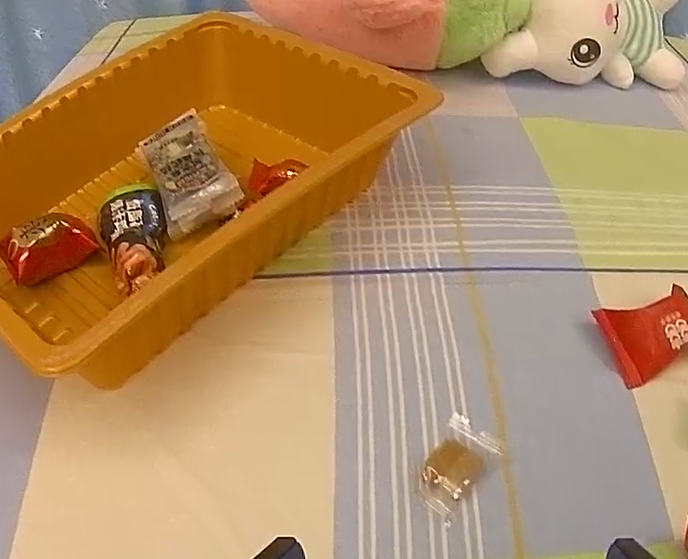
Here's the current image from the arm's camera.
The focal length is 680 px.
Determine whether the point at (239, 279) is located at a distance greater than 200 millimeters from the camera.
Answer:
Yes.
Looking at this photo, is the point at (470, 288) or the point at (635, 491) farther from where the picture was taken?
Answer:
The point at (470, 288).
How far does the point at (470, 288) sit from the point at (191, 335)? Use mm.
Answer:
152 millimeters.
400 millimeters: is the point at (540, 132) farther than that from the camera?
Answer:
Yes.
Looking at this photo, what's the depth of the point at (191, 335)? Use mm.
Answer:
346 millimeters.
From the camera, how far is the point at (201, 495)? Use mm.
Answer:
277 millimeters.
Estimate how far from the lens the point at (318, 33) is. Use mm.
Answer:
559 millimeters.
